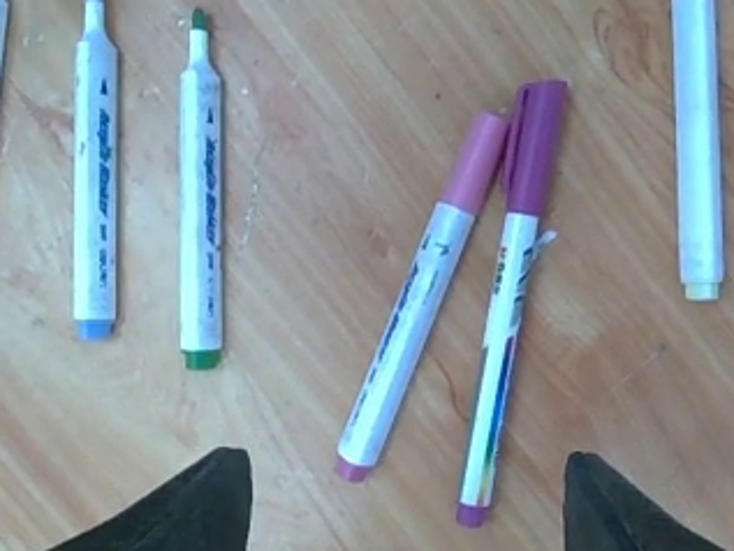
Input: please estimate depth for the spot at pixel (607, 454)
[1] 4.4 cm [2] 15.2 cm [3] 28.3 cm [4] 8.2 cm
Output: 3
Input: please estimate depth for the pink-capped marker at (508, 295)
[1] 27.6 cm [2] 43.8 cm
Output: 1
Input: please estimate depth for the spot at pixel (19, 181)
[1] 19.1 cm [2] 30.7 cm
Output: 2
